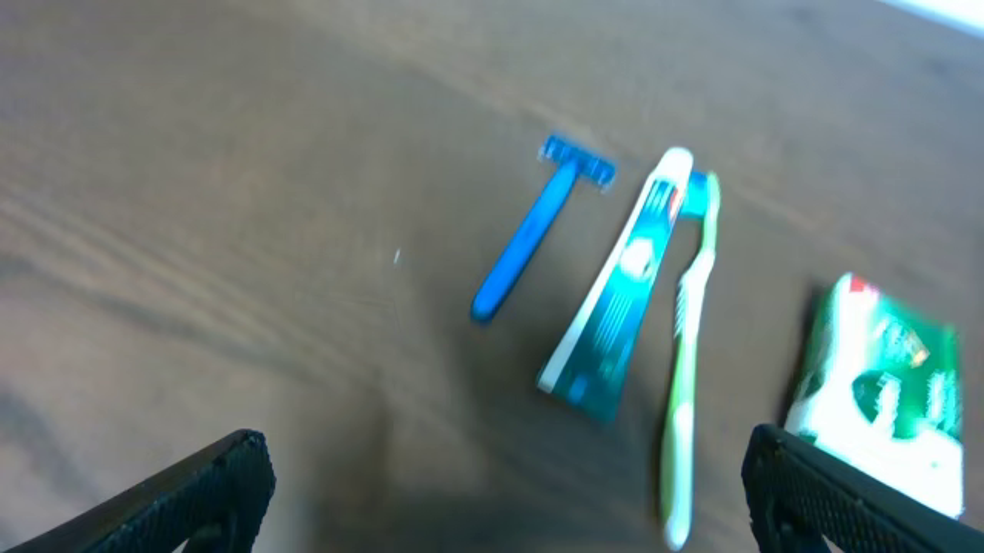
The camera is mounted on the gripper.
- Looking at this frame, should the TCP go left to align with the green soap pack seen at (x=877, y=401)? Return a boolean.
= false
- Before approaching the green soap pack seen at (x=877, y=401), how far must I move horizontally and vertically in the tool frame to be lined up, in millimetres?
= 147 to the right / 54 down
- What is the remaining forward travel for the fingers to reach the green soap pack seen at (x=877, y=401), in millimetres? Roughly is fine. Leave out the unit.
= 79
